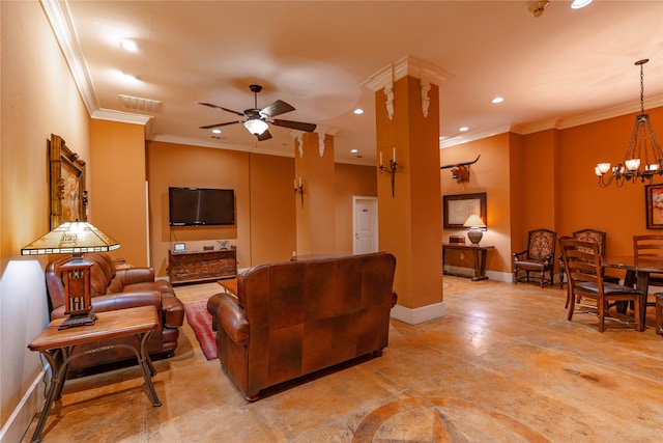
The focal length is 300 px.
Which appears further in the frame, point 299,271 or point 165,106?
point 165,106

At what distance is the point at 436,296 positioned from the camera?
12.4 ft

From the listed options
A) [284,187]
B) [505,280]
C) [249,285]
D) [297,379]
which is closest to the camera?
[249,285]

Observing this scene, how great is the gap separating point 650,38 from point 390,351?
4.06 meters

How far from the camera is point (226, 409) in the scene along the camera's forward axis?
204 cm

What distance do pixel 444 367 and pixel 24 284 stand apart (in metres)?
3.10

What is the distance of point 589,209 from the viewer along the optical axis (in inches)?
208

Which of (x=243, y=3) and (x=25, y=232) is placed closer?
(x=25, y=232)

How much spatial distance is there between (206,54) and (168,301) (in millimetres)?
2563

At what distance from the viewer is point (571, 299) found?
141 inches

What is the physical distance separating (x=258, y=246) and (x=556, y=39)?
6.24m

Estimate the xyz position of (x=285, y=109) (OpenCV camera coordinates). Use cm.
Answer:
(-51, -123, 334)

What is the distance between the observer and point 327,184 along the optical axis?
5797 millimetres

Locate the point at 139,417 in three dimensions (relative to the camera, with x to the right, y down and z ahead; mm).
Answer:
(-1247, 1271, 1964)

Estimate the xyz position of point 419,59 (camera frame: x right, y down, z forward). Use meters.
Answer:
(0.99, -1.82, 3.42)

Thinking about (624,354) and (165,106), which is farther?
(165,106)

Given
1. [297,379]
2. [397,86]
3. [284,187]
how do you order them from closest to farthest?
[297,379] < [397,86] < [284,187]

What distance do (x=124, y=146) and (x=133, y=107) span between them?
77cm

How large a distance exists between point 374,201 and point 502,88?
5.32 meters

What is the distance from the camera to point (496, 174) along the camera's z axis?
597cm

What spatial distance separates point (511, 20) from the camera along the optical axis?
274cm

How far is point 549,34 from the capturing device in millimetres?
2961

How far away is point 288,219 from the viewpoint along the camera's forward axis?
761cm
